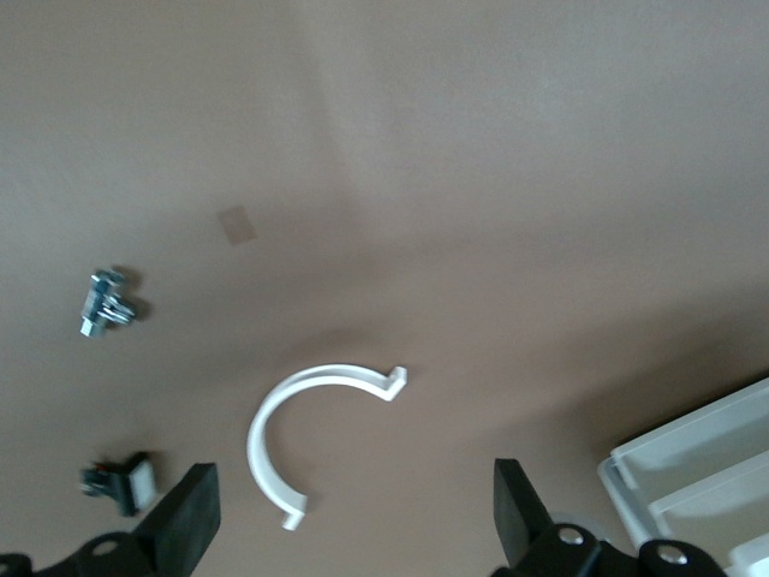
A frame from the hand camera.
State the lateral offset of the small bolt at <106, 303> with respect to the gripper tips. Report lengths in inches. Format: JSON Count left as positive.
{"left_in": 8.9}
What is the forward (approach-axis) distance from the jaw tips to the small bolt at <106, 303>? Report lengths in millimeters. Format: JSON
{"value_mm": 227}
